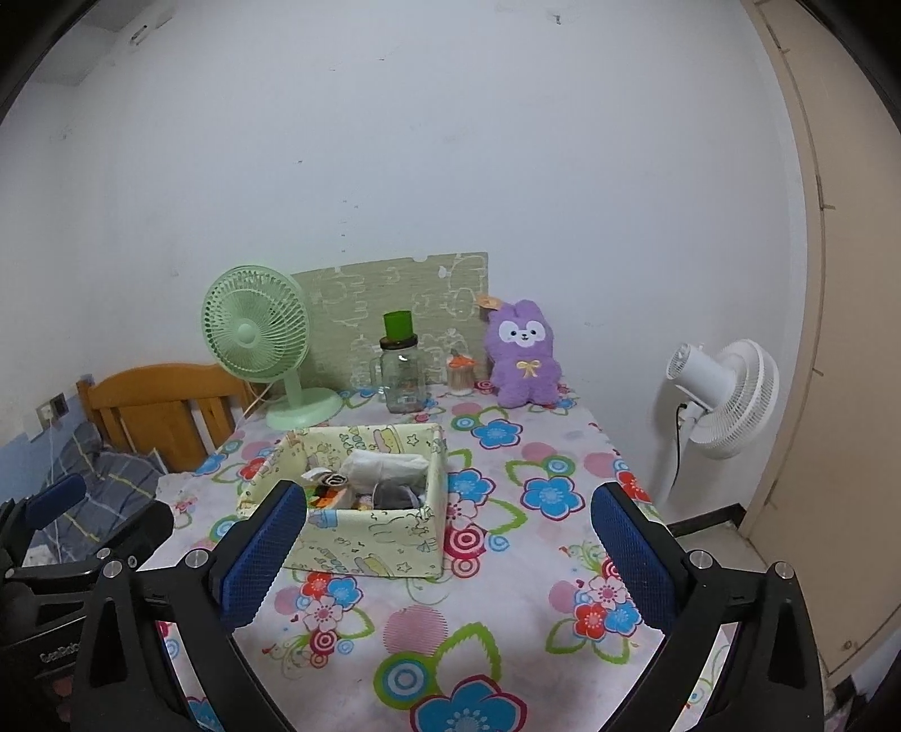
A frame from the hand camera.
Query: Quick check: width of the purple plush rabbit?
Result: 11.8 centimeters
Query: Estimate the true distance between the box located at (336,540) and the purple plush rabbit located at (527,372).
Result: 45.1 centimeters
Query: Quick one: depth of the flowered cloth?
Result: 23.7 centimeters
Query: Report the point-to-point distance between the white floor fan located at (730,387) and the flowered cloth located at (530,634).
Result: 66.9 centimeters
